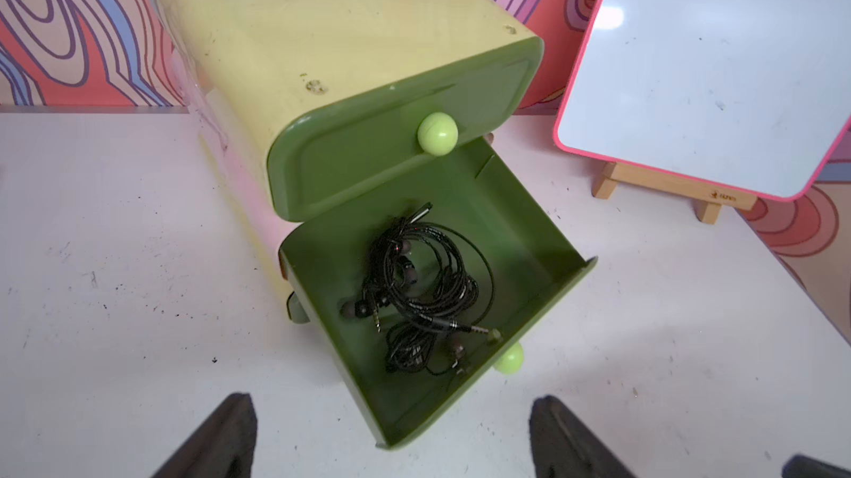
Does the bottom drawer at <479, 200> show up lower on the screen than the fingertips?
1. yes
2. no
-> 2
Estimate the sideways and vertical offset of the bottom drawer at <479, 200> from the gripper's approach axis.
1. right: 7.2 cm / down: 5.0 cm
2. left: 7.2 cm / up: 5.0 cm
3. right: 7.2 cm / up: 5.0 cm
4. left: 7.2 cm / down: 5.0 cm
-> 1
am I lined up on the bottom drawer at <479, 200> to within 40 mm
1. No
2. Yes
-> 1
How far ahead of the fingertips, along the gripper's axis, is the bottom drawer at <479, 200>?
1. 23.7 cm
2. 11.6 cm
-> 1
